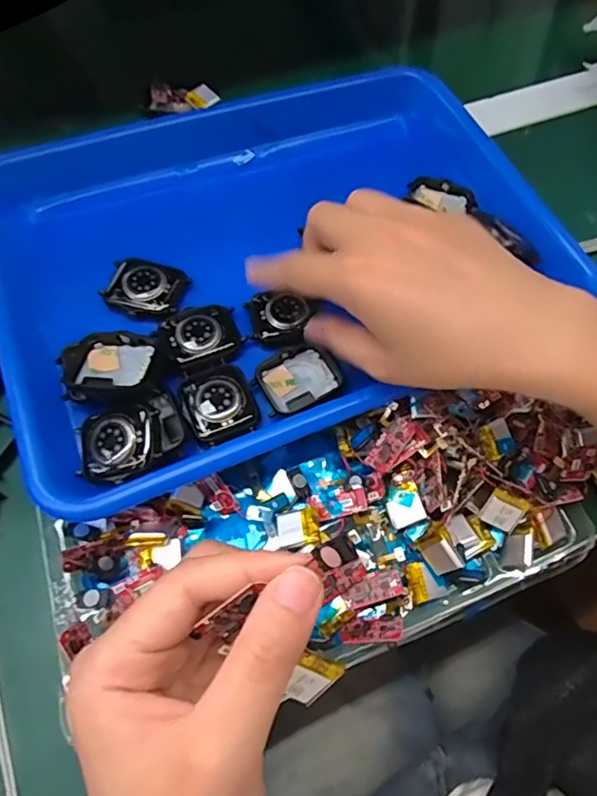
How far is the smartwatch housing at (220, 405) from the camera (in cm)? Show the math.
Edges: (204, 370), (232, 438)
Real size ≈ 4.0 cm
Size in pixels = √((232 - 204)² + (438 - 370)²) = 74 px
Focal length ≈ 550 px
Depth = focal length × real size / size in pixels = 550 × 4.0 / 74 = 29.7 cm
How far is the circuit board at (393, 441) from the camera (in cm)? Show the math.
Edges: (407, 418), (374, 470)
Real size ≈ 3.2 cm
Size in pixels = √((407 - 374)² + (470 - 418)²) = 62 px
Depth = focal length × real size / size in pixels = 550 × 3.2 / 62 = 28.4 cm
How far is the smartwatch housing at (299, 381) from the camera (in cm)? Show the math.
Edges: (263, 393), (337, 362)
Real size ≈ 4.5 cm
Size in pixels = √((337 - 263)² + (393 - 362)²) = 80 px
Depth = focal length × real size / size in pixels = 550 × 4.5 / 80 = 30.9 cm
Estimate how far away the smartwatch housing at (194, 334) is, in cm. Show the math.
Edges: (160, 348), (235, 323)
Real size ≈ 4.5 cm
Size in pixels = √((235 - 160)² + (348 - 323)²) = 79 px
Depth = focal length × real size / size in pixels = 550 × 4.5 / 79 = 31.3 cm
